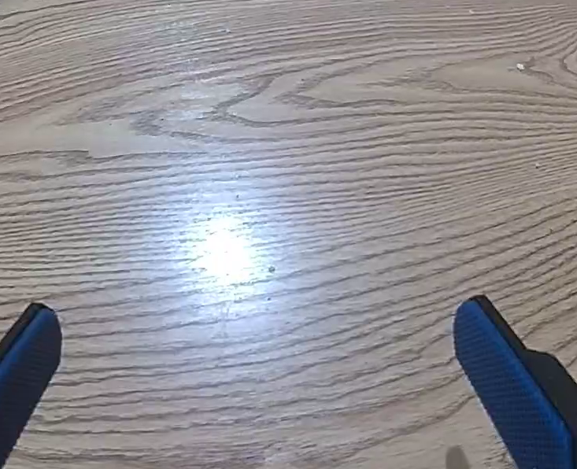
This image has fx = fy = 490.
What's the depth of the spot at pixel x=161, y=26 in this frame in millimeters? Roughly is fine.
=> ~275 mm
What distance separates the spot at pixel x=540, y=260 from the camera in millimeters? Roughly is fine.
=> ~182 mm
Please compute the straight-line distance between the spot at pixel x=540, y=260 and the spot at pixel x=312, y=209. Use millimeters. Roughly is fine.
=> ~99 mm
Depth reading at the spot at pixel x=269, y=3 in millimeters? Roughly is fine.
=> ~288 mm
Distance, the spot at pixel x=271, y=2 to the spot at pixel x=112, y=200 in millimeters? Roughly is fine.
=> ~174 mm
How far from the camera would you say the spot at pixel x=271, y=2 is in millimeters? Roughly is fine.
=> ~288 mm
